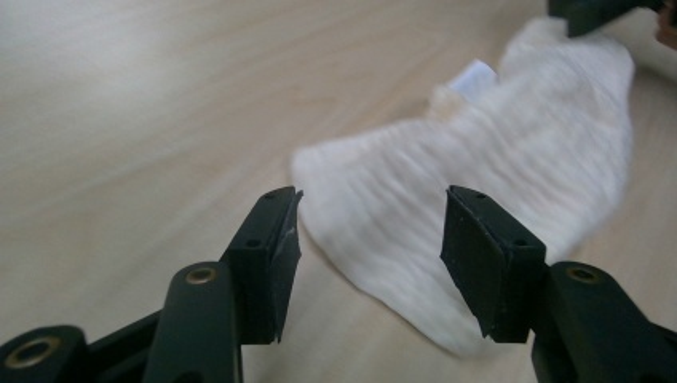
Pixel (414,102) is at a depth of 22.9 cm.
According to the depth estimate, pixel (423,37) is 27.8 cm from the camera.
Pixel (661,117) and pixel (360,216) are 29.8 cm apart.
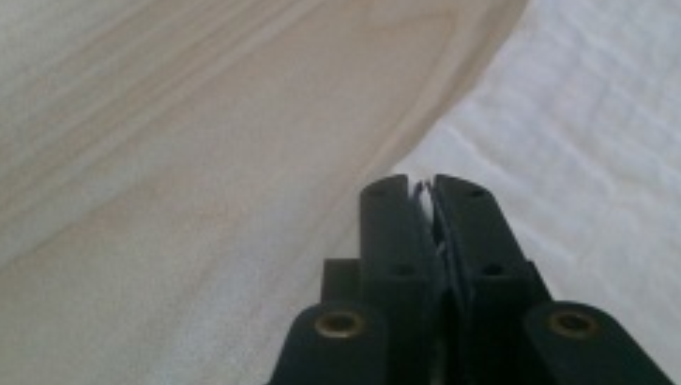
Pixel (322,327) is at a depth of 7.1 cm.
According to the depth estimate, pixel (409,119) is 14.0 cm from the camera.
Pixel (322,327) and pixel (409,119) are 7.8 cm apart.
